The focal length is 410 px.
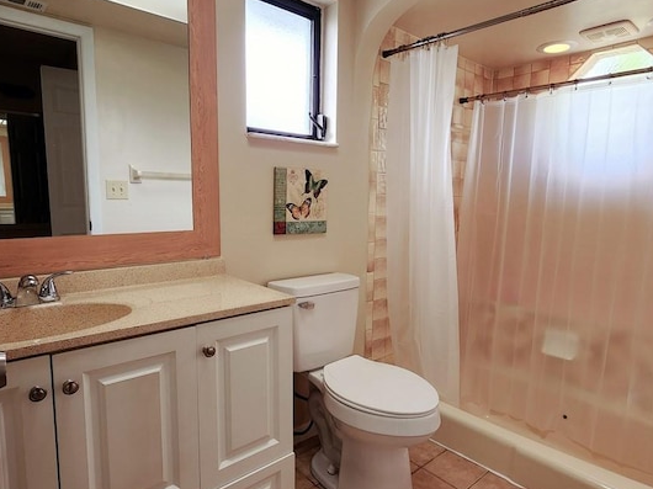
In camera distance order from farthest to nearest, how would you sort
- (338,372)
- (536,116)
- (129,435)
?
(536,116) > (338,372) > (129,435)

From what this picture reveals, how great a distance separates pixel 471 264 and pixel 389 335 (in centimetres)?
62

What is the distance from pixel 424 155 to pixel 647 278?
1.12 m

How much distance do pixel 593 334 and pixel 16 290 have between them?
2279 mm

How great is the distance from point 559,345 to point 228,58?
6.57 ft

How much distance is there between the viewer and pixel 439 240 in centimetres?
197

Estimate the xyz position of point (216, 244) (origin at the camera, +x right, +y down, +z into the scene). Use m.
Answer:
(-0.44, 0.00, 1.69)

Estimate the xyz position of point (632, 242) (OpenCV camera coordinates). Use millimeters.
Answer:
(1351, -11, 1728)

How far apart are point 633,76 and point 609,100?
0.41 feet

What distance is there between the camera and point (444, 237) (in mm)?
1960

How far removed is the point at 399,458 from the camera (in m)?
1.60

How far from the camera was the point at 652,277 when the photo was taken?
66.2 inches

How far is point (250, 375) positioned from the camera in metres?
1.30

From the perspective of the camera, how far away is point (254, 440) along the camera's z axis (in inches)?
52.6

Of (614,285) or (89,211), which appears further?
(614,285)

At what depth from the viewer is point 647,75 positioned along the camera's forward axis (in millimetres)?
1651

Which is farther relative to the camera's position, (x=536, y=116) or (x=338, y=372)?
(x=536, y=116)

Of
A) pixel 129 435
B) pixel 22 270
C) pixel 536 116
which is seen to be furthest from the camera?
pixel 536 116

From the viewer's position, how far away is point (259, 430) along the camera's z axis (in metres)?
1.34

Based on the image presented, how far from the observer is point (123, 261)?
4.88 feet

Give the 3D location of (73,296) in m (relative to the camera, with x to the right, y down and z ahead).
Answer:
(-0.82, 0.17, 1.37)

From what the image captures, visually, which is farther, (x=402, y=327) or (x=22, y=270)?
(x=402, y=327)

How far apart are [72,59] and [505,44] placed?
218cm
